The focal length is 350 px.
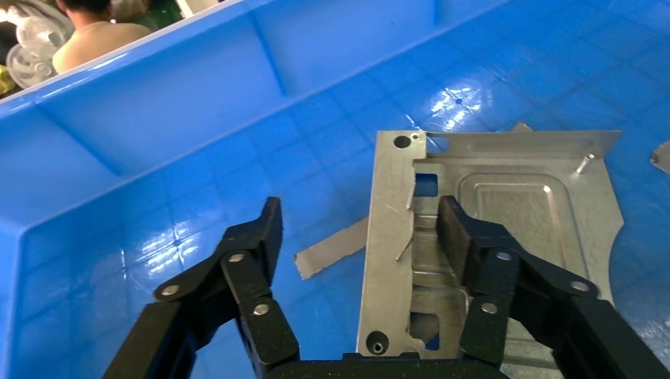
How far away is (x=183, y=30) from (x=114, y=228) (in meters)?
0.185

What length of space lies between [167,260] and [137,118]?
4.99 inches

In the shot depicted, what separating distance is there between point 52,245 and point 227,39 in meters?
0.248

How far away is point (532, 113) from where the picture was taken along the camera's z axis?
0.287 m

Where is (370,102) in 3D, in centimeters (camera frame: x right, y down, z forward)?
(3.4, -8.9, 33.3)

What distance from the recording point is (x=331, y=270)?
0.244 metres

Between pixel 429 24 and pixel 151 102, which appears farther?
pixel 429 24

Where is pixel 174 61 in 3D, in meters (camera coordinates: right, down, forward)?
(-0.130, -0.106, 0.274)

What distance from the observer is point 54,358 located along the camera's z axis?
0.250 m

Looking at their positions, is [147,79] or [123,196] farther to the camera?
[123,196]

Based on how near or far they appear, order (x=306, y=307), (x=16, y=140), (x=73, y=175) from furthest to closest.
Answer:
(x=73, y=175) > (x=16, y=140) > (x=306, y=307)

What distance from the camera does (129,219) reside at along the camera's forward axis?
31.2cm

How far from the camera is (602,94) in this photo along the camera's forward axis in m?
0.283

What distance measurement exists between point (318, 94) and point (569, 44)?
0.244 meters

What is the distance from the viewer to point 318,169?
0.981ft

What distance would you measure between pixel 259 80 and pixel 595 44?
31.3cm

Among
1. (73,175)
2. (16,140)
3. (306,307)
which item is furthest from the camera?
(73,175)

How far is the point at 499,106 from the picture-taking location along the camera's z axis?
29.8cm

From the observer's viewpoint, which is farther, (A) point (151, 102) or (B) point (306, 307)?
(A) point (151, 102)

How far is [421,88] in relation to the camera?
330mm

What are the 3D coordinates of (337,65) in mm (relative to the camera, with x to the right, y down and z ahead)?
(2, -128, 344)

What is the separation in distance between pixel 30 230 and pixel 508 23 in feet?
1.724

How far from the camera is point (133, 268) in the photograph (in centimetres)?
27.9
